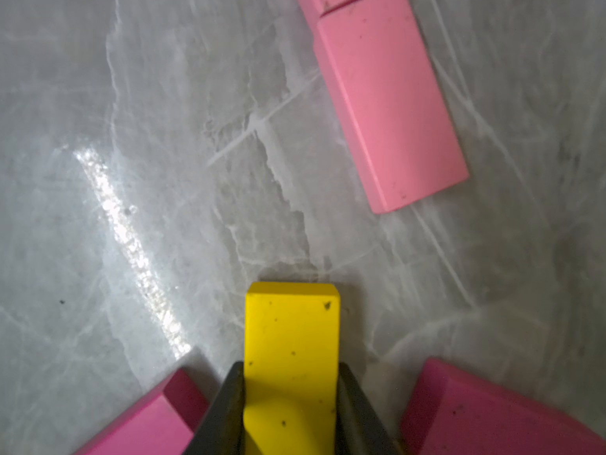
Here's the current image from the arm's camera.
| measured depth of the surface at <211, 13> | 94 mm |
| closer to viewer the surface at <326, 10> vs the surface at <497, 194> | The surface at <326, 10> |
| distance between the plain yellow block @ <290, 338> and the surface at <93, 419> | 87 mm |
